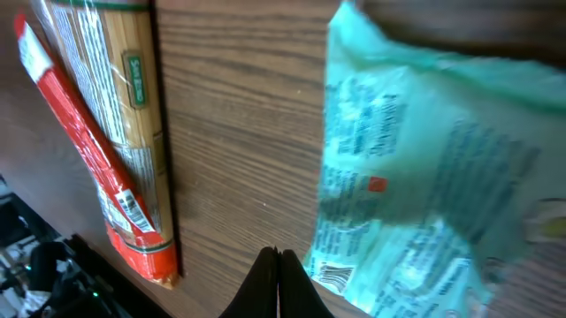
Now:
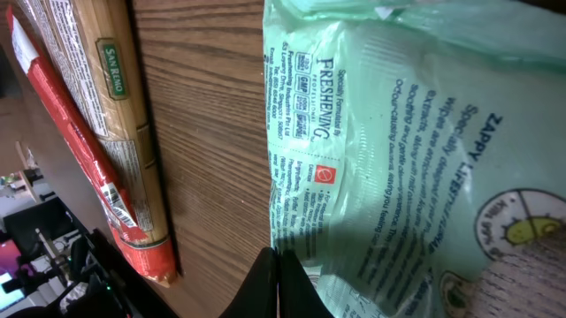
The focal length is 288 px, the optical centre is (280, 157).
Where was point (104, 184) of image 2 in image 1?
[120, 191]
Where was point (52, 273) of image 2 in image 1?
[7, 284]
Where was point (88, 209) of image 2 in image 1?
[67, 214]
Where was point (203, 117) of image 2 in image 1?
[229, 127]
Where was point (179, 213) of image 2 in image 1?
[187, 216]
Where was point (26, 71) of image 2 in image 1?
[36, 78]
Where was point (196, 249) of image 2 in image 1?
[205, 250]
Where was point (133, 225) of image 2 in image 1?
[150, 230]
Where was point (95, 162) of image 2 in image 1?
[112, 169]
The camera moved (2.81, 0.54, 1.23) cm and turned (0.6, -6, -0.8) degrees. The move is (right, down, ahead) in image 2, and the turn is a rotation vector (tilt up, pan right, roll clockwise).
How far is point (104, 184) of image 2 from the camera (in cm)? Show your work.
Match in image 1: (120, 191)
Lens distortion: small
Corrected for the turn = (120, 191) rotated by (-0.6, 6, 0.8) degrees = (157, 190)
Disparity in x = 157 - 104 = 53 px
Pixels from centre = 157 - 280 = -123 px
Depth = (focal length * move right - pixels from centre * move ahead) / disparity = (288 * 2.81 - (-123) * 1.23) / 53 = (809.28 - (-151.29)) / 53 = 960.57 / 53 = 18.1 cm
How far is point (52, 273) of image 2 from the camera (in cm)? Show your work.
Match in image 1: (7, 284)
Lens distortion: small
Corrected for the turn = (7, 284) rotated by (-0.6, 6, 0.8) degrees = (57, 273)
Disparity in x = 57 - 52 = 5 px, too small to triangulate
Depth ≈ 237.2 cm
